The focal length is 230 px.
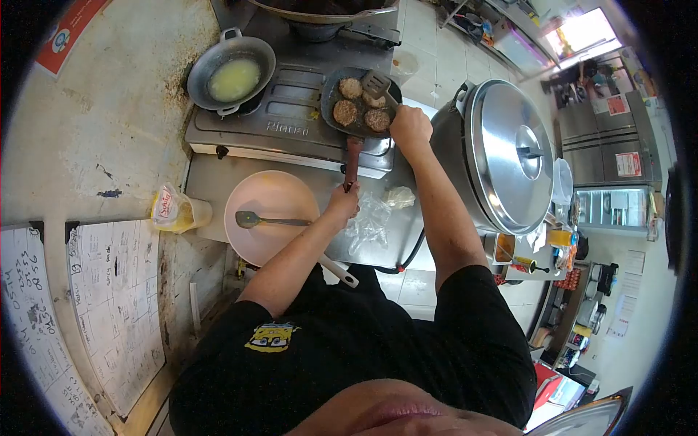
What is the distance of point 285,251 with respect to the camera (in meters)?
0.472

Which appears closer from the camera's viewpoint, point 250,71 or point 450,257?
point 450,257

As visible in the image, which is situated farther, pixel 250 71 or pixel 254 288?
pixel 250 71

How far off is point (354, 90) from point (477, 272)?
1.979 feet

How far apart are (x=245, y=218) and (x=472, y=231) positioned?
641mm

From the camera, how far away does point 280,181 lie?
0.732 m

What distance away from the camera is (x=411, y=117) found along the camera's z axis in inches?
16.26

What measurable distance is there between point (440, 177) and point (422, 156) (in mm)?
53

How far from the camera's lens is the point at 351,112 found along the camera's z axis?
0.617 metres

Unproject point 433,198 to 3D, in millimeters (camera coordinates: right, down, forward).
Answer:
(173, -40, 391)

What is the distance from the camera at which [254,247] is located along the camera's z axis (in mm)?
737

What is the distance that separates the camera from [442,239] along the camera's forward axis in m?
0.387

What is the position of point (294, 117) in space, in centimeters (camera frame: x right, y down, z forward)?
(-14.2, -31.2, 62.5)

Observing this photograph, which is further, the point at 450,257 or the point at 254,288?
the point at 254,288

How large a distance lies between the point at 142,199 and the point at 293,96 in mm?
562

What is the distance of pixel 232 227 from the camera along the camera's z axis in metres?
0.691

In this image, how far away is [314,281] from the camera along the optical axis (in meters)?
0.572

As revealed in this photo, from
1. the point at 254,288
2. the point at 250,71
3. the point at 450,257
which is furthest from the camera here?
the point at 250,71

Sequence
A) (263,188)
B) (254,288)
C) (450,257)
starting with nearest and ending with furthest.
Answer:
(450,257) < (254,288) < (263,188)

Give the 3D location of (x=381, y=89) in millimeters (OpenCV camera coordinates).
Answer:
(120, -387, 575)

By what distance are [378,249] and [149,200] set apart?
78.6 cm

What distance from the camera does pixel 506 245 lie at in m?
0.866

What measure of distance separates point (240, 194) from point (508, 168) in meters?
0.787
